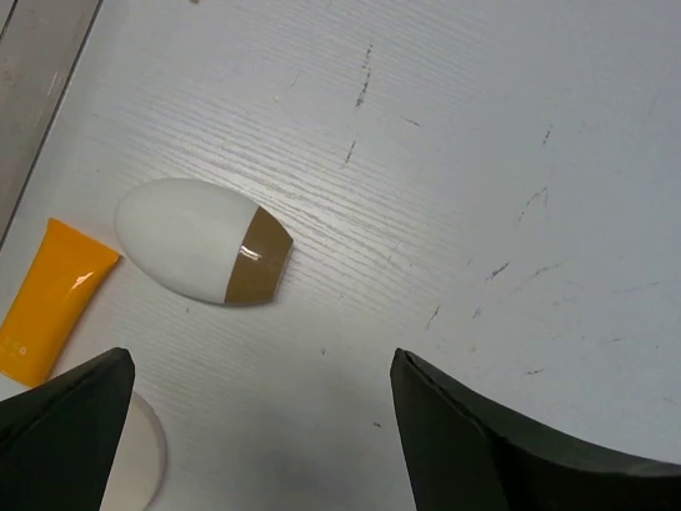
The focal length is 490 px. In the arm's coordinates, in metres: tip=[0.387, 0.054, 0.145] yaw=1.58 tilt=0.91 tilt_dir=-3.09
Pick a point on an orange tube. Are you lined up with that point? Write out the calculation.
Orange tube: at (49, 300)
Where the gripper would land if lowered vertically: (282, 340)
Offset right in the picture ≈ -0.130 m
Offset up in the picture ≈ 0.021 m
Picture right, in the arm's axes = (cos(yaw), sin(yaw)) = (cos(1.58), sin(1.58)) = (-0.009, 1.000)
Picture up, in the arm's axes = (-sin(yaw), cos(yaw)) = (-1.000, -0.009)
Move = offset right × picture right + offset up × picture up = -0.130 × (-0.009, 1.000) + 0.021 × (-1.000, -0.009) = (-0.020, -0.130) m
Target = tip + move = (0.387, 0.054) + (-0.020, -0.130) = (0.367, -0.076) m
Distance to move = √((-0.020)² + (-0.130)²) = 0.132 m
Lined up (within 0.02 m)? 0.132 ≥ 0.02, so no
